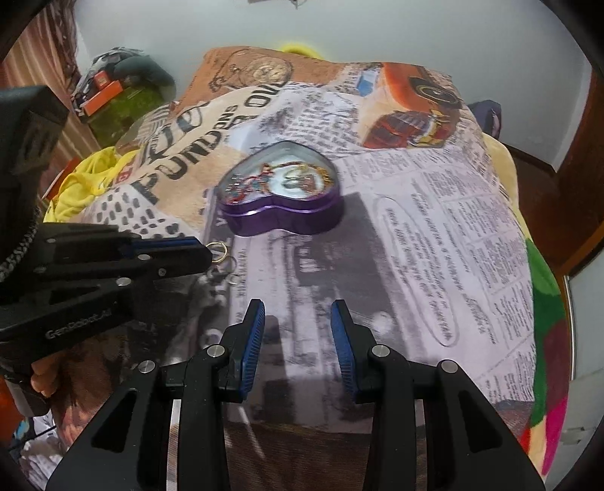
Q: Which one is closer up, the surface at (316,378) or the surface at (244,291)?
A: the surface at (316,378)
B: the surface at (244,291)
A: A
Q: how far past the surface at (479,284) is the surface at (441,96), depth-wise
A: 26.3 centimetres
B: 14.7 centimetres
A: A
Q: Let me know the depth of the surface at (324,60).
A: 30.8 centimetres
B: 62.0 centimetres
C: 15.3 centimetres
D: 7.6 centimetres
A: B
